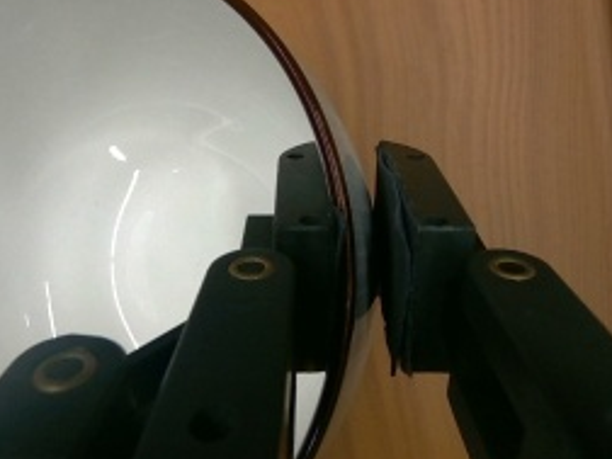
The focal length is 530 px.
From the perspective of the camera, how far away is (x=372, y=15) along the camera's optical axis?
0.547 feet

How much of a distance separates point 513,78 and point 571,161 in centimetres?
3.1

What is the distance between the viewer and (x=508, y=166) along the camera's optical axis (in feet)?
0.53

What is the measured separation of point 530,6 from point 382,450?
14.6 cm

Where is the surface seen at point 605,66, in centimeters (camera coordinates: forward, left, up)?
(16.0, -9.4, 5.1)

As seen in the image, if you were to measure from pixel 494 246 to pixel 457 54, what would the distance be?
0.06 meters

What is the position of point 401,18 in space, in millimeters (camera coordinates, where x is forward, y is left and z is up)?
(166, -31, 68)

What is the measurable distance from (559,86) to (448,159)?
4.2cm

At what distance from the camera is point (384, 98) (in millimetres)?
166

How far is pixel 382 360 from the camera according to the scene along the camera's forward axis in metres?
0.16

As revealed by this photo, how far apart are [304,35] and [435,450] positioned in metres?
0.14

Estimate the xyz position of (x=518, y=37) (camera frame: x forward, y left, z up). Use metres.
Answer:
(0.163, -0.067, 0.061)

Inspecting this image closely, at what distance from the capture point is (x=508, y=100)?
163mm

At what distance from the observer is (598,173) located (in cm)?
16.0

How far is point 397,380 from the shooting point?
16.3 cm

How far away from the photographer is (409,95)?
0.17 meters

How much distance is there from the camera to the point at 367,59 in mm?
166

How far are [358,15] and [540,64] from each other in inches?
2.34
